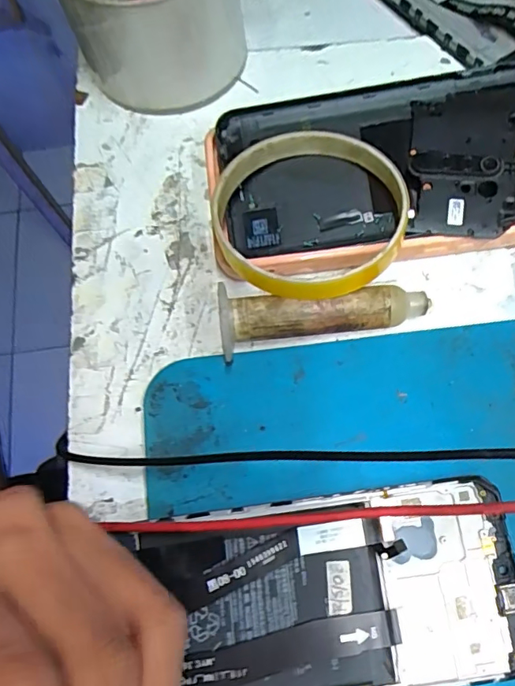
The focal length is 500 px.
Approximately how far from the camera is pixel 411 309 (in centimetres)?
21.4

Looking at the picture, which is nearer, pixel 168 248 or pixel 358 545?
pixel 358 545

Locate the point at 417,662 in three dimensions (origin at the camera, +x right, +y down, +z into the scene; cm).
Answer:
(5.7, 11.4, 15.8)

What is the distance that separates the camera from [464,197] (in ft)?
0.74

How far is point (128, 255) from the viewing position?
0.25 m

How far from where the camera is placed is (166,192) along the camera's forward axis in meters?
0.27

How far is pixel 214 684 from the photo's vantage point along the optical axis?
15.9 cm

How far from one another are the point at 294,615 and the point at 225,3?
10.36 inches

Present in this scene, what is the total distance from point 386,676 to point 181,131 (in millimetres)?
267

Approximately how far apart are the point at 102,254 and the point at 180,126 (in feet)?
0.26

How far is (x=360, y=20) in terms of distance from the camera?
305 mm

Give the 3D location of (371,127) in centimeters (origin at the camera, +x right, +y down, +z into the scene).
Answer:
(5.5, -9.9, 25.2)

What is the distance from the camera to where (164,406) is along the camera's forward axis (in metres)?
0.22

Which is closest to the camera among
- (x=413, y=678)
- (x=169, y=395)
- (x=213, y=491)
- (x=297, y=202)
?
(x=413, y=678)

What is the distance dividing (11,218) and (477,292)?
158.4 cm

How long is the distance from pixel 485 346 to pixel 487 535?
8.1 centimetres

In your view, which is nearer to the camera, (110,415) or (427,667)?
(427,667)

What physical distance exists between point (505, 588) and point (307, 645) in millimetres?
74

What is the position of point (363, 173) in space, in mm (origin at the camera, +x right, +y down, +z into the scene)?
(50, -76, 244)

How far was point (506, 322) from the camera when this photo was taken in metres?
0.21

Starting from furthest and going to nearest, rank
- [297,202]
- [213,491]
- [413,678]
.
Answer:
[297,202]
[213,491]
[413,678]

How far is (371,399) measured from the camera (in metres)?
0.21
